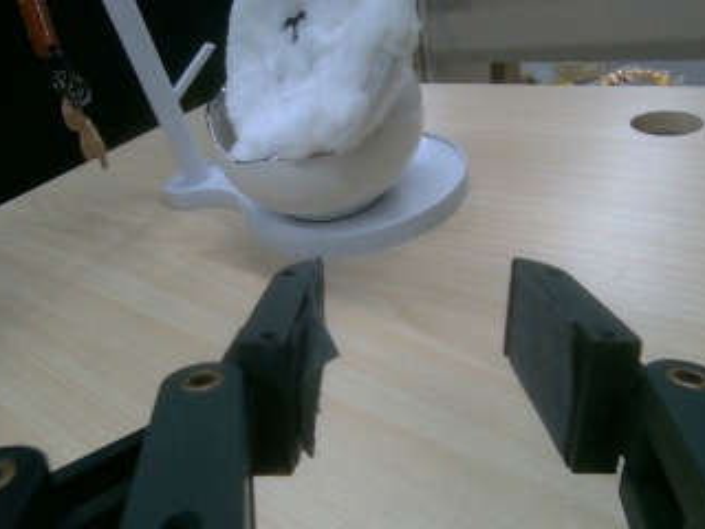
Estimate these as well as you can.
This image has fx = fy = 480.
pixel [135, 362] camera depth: 26.1 centimeters
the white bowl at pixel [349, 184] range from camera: 27.4 centimeters
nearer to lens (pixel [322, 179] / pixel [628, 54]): Pixel [322, 179]
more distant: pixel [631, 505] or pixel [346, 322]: Pixel [346, 322]
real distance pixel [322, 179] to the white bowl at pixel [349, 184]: 1.6 centimeters
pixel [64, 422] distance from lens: 23.6 centimeters
